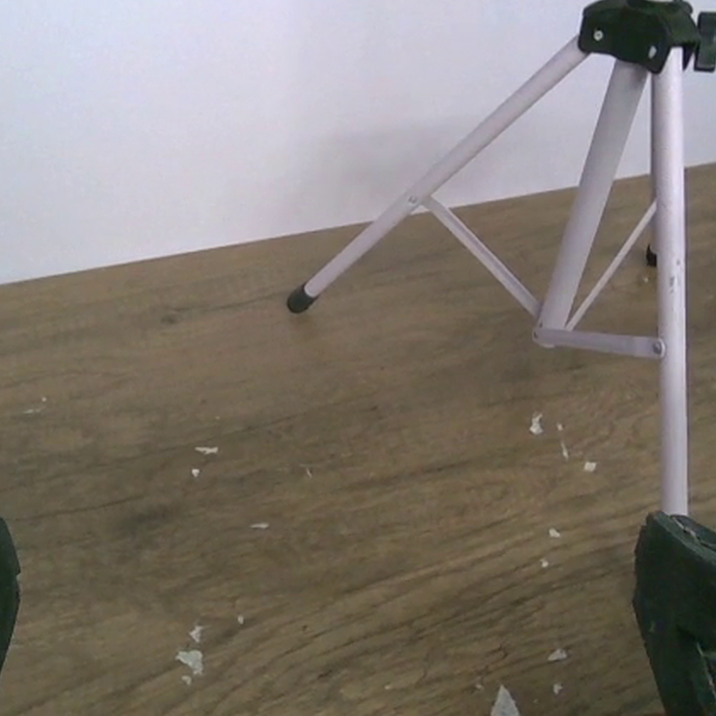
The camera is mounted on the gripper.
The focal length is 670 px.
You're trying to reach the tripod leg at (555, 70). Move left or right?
right

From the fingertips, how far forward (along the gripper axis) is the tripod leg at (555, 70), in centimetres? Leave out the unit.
32.7

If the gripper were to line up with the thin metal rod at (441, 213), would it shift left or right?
right

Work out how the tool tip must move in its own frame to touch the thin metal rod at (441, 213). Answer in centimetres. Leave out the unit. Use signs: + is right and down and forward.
(8.5, 6.4, 39.3)

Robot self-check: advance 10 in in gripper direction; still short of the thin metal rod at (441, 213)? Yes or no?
yes

